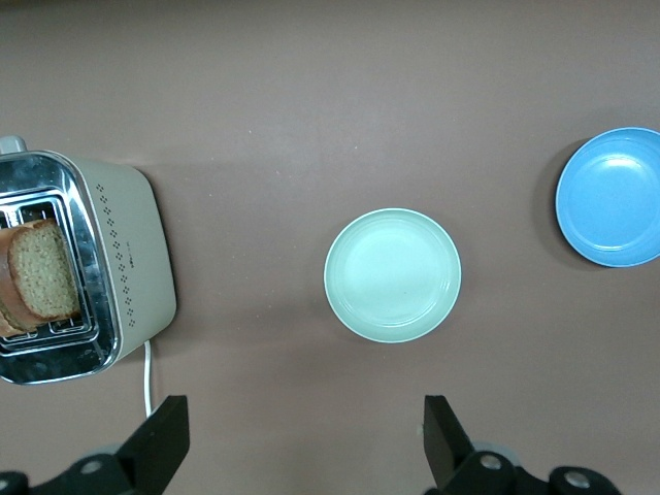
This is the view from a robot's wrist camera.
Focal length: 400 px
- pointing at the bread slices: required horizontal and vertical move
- 290 mm left and 13 mm up
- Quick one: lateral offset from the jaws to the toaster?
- 236 mm left
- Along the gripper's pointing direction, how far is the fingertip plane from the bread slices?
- 245 mm
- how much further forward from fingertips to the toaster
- 283 mm
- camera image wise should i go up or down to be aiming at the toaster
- up
